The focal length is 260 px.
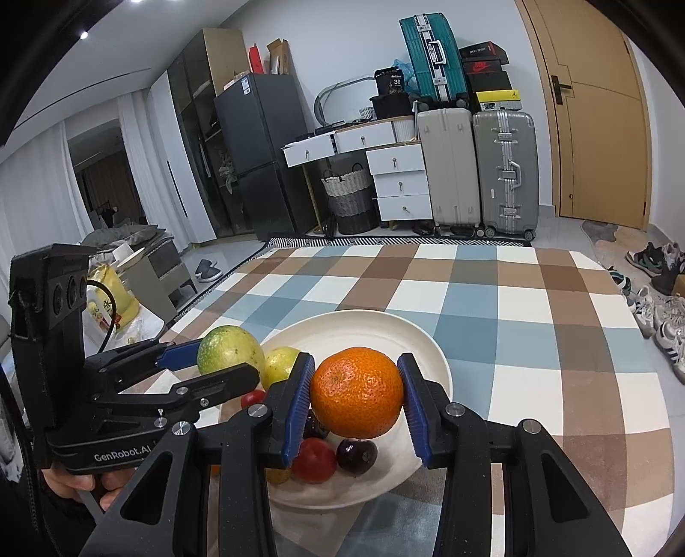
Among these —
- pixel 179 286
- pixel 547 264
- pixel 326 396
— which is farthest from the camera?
pixel 179 286

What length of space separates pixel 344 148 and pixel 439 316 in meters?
1.538

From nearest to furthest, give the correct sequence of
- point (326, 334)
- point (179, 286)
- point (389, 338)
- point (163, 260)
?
point (389, 338)
point (326, 334)
point (163, 260)
point (179, 286)

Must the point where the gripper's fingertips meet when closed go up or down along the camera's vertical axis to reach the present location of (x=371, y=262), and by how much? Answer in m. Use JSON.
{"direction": "up", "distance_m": 0.091}

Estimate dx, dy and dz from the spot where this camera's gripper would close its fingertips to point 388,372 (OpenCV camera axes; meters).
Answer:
(0.012, -0.007, -0.030)

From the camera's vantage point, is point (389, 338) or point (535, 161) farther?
point (535, 161)

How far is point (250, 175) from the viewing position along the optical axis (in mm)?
1923

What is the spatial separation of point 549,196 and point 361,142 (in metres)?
1.398

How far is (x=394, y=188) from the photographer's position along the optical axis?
1515 mm

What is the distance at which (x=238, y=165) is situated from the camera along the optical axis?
1920mm

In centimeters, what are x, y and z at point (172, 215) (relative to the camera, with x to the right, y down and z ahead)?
(-245.8, -109.9, 278.3)

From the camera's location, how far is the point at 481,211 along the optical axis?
1.355 m

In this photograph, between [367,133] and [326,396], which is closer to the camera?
[326,396]

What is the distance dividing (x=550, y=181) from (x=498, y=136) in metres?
0.747

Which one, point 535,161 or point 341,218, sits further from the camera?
point 341,218

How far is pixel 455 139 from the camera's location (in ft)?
3.799

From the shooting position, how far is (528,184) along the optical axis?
1076 millimetres

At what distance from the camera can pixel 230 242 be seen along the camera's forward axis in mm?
2722

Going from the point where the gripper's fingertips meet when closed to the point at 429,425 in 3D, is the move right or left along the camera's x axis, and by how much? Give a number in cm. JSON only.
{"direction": "right", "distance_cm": 2.2}

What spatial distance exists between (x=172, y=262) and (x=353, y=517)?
1.948m

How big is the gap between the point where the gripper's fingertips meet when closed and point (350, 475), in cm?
9.0

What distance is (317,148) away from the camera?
151.2 cm

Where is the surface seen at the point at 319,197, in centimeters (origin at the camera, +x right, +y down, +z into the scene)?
(-28.9, -79.6, 199.1)

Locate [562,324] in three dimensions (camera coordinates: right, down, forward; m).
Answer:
(0.217, 0.029, 0.212)

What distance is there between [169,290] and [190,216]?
1.778 metres

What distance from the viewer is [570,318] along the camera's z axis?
0.702 feet

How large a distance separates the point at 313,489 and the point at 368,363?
0.400 ft
